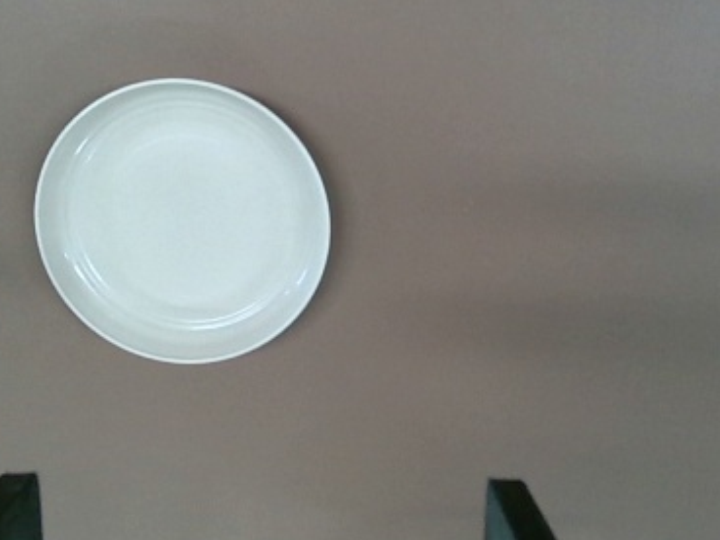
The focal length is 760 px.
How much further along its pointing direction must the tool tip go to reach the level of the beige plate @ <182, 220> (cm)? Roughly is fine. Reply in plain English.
The forward distance from the fingertips along the approach axis to the beige plate @ <182, 220> is 37cm.
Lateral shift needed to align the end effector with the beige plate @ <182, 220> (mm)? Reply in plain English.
I need to move sideways to line up with the beige plate @ <182, 220>, and the move is 81mm to the left.
